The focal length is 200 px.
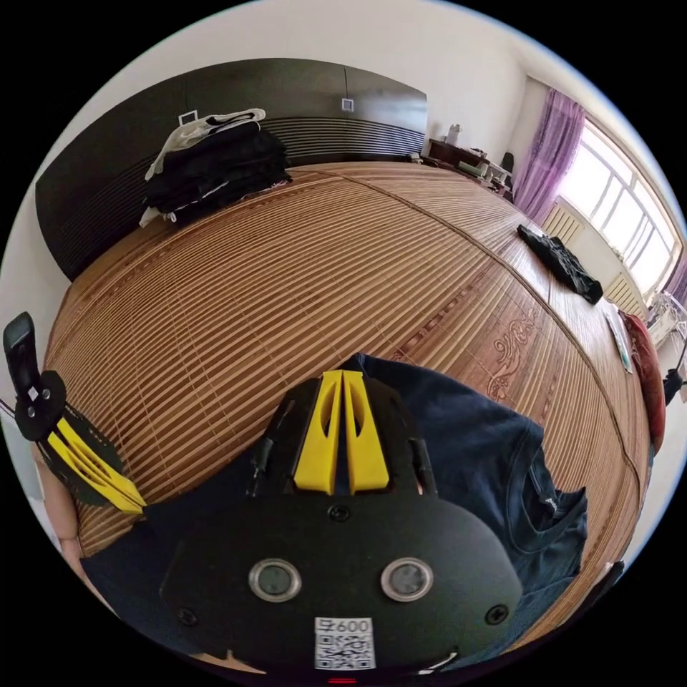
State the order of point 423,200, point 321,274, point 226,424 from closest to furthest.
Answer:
point 226,424 < point 321,274 < point 423,200

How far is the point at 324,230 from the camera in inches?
12.86

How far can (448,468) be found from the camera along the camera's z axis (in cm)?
15.8

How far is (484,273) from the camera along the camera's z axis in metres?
0.298

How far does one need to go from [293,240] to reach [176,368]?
0.869 feet

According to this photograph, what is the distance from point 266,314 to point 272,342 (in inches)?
1.64

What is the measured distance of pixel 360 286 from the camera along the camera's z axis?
263mm

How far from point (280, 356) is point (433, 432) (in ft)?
0.572

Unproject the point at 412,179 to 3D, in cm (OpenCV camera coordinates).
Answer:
(28.2, -66.6, 58.7)

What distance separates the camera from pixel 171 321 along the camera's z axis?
0.738 feet

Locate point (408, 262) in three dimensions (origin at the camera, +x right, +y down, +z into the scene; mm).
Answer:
(110, -141, 294)

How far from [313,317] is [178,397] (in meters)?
0.186

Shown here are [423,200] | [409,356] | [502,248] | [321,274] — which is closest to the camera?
[409,356]

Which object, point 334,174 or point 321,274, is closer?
point 321,274

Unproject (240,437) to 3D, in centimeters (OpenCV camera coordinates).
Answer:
(-9.7, 8.3, 17.1)

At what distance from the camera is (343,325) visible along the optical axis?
23.4cm

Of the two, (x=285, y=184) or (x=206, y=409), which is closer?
(x=206, y=409)

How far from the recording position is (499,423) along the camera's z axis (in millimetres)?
172

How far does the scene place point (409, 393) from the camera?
189 millimetres

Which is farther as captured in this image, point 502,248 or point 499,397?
point 502,248

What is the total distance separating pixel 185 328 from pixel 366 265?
10.66 inches

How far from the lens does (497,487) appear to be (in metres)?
0.145

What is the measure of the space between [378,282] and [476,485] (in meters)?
0.273
